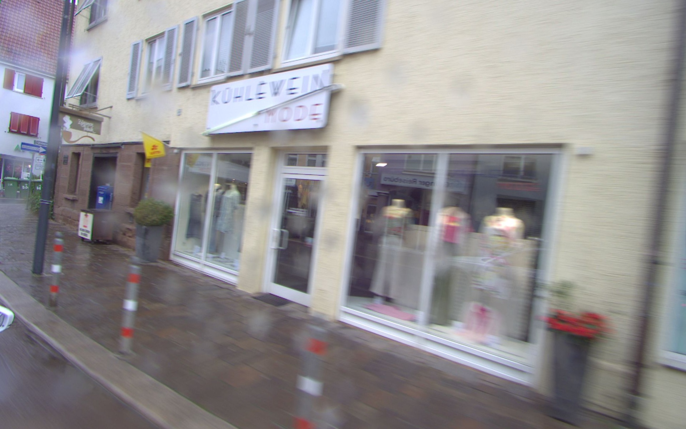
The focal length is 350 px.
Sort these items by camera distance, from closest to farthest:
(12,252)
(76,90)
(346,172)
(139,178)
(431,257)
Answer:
1. (431,257)
2. (346,172)
3. (12,252)
4. (139,178)
5. (76,90)

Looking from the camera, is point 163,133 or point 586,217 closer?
point 586,217

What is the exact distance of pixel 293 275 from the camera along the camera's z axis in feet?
26.5

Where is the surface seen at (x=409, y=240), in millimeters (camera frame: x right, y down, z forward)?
(1006, 236, 5430)

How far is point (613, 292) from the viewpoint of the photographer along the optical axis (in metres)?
3.16

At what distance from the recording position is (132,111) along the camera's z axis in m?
9.23

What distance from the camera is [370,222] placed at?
49.1ft

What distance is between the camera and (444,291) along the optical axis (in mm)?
4580

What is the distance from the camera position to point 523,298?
14.6 feet

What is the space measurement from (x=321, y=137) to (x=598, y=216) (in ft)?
11.7

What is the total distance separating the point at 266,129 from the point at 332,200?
1.72m

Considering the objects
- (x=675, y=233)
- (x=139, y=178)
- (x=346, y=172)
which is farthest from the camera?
(x=139, y=178)

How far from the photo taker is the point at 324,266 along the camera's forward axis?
509 centimetres

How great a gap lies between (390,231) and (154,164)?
20.5ft

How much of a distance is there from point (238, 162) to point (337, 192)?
4.84m

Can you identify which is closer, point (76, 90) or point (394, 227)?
point (394, 227)

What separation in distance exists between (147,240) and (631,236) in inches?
306

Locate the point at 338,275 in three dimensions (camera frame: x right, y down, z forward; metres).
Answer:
(-0.09, 0.69, 4.94)

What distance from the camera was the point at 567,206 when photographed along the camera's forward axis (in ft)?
11.1

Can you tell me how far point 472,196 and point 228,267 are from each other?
5274 millimetres

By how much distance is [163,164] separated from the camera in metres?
8.13

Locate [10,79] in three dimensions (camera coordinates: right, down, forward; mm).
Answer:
(-21561, -8962, 22775)
